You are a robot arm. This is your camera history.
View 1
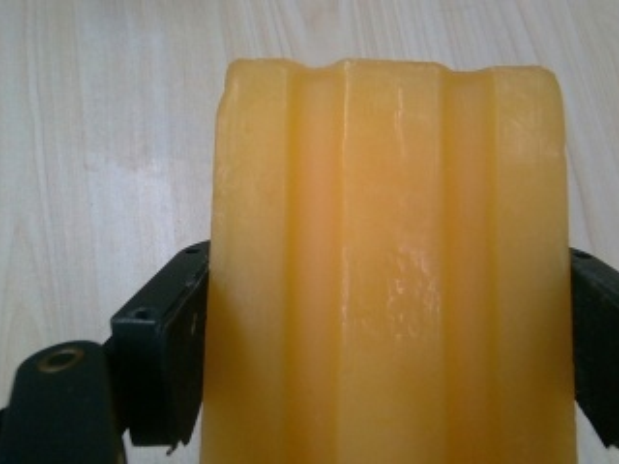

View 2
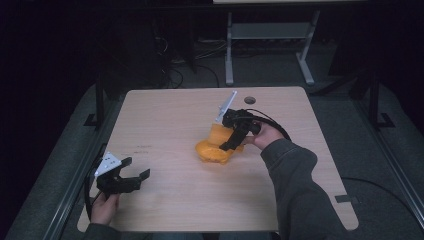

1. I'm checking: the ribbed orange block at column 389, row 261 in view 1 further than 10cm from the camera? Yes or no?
no
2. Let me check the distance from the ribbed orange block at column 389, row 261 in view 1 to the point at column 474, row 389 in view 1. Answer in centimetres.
2.7cm
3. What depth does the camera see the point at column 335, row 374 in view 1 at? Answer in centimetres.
7.3cm
